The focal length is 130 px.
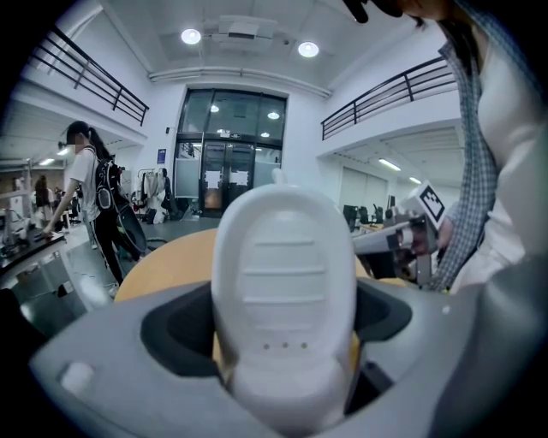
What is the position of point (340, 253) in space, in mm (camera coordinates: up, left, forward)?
(-24, -41, 77)

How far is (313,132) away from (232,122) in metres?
2.546

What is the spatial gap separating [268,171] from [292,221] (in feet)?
13.464

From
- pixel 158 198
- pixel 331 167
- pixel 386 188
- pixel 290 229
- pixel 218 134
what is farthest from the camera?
pixel 386 188

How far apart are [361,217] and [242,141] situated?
197.64 inches

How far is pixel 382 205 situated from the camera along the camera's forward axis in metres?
4.945

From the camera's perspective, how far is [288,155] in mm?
3639

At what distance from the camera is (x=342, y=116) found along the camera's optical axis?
8.786 feet

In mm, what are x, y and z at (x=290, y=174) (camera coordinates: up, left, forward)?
(1319, -419, 3785)

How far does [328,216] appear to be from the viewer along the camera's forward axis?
0.082 meters

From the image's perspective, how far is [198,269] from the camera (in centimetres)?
36.0

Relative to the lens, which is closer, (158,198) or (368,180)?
(158,198)

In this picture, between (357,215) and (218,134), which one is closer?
(218,134)

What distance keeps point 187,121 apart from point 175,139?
2.360 feet

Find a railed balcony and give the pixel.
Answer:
(385, 90)

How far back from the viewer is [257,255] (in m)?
0.083

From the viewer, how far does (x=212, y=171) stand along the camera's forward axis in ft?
11.583

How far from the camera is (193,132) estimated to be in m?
3.112
